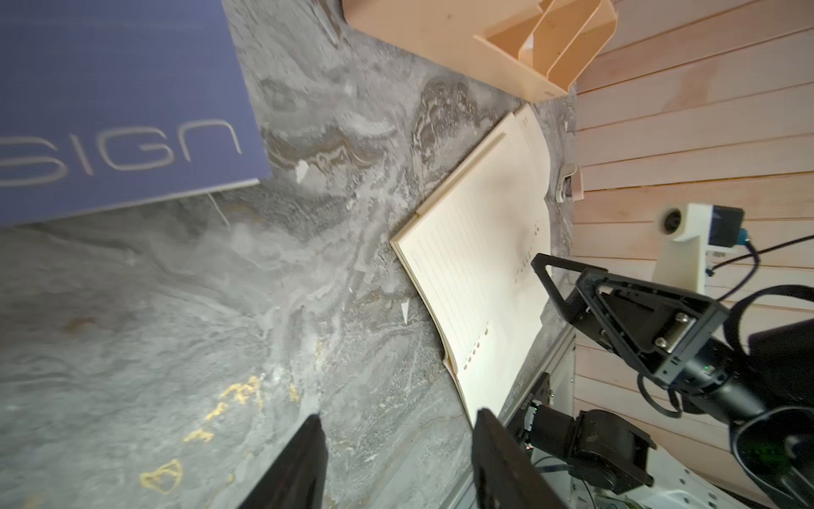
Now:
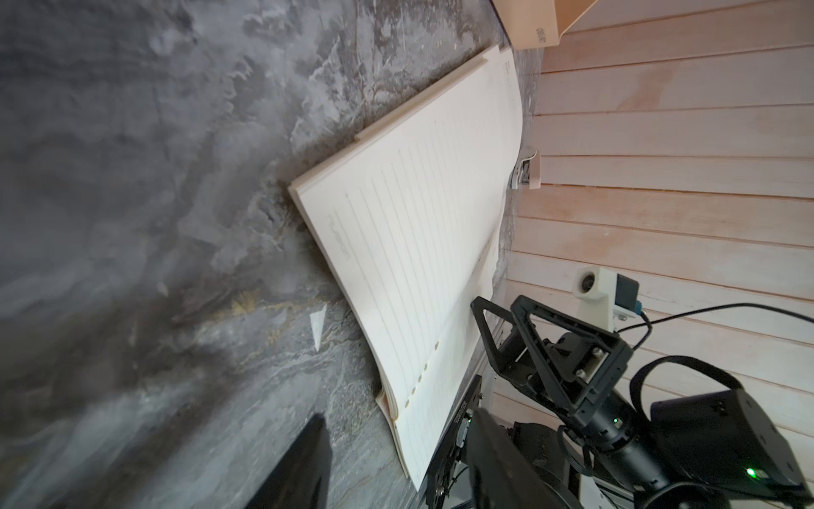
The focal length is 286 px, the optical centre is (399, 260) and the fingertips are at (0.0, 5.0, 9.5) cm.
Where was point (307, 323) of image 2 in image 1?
[400, 308]
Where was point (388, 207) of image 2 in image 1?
[441, 244]
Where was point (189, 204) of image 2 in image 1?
[357, 257]
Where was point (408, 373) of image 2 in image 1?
[463, 346]
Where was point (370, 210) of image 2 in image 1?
[427, 247]
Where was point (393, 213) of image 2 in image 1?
[441, 246]
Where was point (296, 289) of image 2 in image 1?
[394, 290]
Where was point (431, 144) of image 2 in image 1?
[462, 201]
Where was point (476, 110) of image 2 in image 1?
[499, 170]
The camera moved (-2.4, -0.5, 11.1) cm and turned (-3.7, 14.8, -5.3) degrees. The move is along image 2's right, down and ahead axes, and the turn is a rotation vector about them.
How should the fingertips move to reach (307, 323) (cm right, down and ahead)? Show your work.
Match in image 1: (400, 308)
Lens distortion: small
With the camera's turn undone = (400, 308) rotated by (3.7, -14.8, 5.3) degrees = (321, 287)
Shift in y = 287 − 323 = -36 px
Pixels from centre = 287 − 260 = 27 px
Depth = (focal length × move down − pixels from centre × move ahead) / shift = (286 × (-0.5) − 27 × 11.1) / (-36) = (-143 − 299.7) / (-36) = -442.7 / (-36) = 12.3 cm
Right of the camera = (x − centre x) × depth / focal length = (307 − 399) × 12.3 / 286 = -4.0 cm
Down from the camera = (y − centre y) × depth / focal length = (323 − 260) × 12.3 / 286 = 2.7 cm
Offset = (right, down, depth) − fingertips = (-4.0, 2.7, 12.3) − (0.0, 5.0, 9.5) = (-4.0, -2.3, 2.8) cm
Would the fingertips close on that exact spot? no
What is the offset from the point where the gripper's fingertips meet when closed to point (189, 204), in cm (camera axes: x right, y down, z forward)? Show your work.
Match in image 1: (357, 257)
Lens distortion: small
With the camera's turn undone = (357, 257) rotated by (3.7, -14.8, 5.3) degrees = (278, 230)
Shift in x = 278 − 189 = 89 px
Pixels from centre = 278 − 399 = -121 px
Depth = (focal length × move right − pixels from centre × move ahead) / shift = (286 × (-2.4) − (-121) × 11.1) / 89 = (-686.4 − (-1343.1)) / 89 = 656.7 / 89 = 7.4 cm
Right of the camera = (x − centre x) × depth / focal length = (189 − 399) × 7.4 / 286 = -5.4 cm
Down from the camera = (y − centre y) × depth / focal length = (204 − 260) × 7.4 / 286 = -1.4 cm
Offset = (right, down, depth) − fingertips = (-5.4, -1.4, 7.4) − (0.0, 5.0, 9.5) = (-5.4, -6.4, -2.1) cm
Would the fingertips close on that exact spot? no
